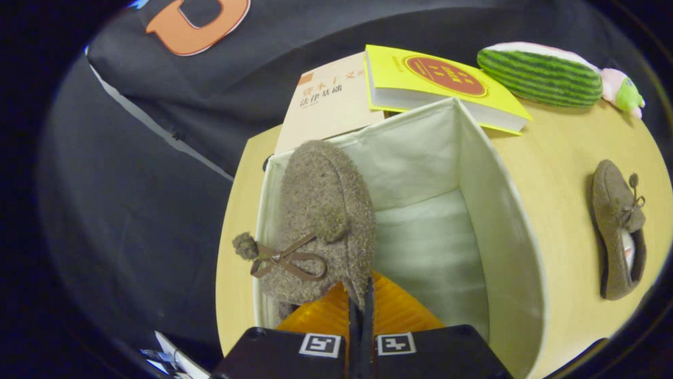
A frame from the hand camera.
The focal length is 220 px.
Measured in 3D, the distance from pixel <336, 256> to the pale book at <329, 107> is 11in.
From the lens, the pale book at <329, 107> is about 12in away.
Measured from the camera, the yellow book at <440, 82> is 9in away.
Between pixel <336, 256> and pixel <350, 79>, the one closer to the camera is pixel <336, 256>.
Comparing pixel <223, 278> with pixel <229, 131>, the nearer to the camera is pixel <223, 278>.
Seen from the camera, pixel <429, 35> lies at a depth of 14in.
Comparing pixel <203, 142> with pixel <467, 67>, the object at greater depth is pixel <203, 142>.
